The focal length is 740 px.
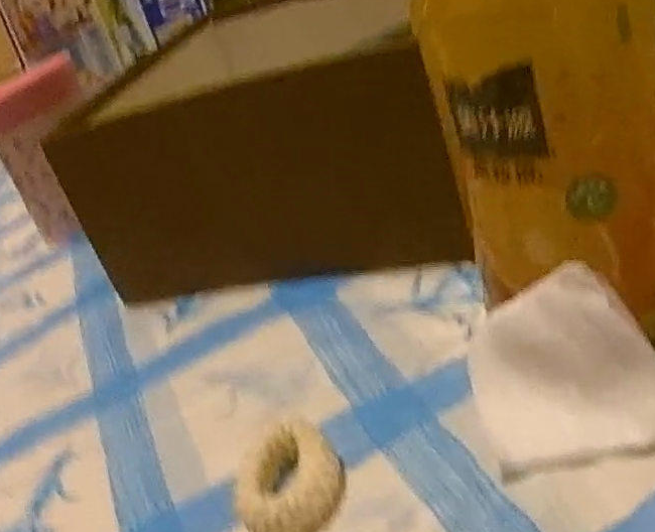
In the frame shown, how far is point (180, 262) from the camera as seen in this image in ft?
1.385

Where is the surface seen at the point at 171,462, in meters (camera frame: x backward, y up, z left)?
(-0.319, -0.084, 0.070)

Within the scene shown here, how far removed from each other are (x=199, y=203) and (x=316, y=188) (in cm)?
6.6

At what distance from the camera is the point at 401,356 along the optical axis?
13.01 inches

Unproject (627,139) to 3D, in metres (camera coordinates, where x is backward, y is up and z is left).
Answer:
(-0.236, 0.045, -0.098)

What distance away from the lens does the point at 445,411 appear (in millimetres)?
292

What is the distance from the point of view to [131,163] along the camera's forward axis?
39.0 cm

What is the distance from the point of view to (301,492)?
26.0 centimetres

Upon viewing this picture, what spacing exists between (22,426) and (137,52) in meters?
0.777

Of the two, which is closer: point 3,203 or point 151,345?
point 151,345

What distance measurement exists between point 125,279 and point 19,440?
0.115 meters

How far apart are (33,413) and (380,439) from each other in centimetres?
21.1

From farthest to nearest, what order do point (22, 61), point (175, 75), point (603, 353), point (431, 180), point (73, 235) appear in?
point (22, 61)
point (73, 235)
point (175, 75)
point (431, 180)
point (603, 353)

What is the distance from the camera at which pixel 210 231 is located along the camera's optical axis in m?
0.404

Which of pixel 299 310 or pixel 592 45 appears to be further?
pixel 299 310

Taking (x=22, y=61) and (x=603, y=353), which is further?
(x=22, y=61)

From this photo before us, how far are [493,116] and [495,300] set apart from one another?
0.085m

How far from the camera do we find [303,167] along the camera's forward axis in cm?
36.6

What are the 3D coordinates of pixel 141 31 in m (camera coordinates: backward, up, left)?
(-1.038, 0.344, 0.272)

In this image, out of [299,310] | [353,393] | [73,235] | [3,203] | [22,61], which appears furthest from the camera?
[22,61]

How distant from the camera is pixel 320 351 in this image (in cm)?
35.2

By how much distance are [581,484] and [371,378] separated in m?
0.111

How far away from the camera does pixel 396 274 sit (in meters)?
0.386
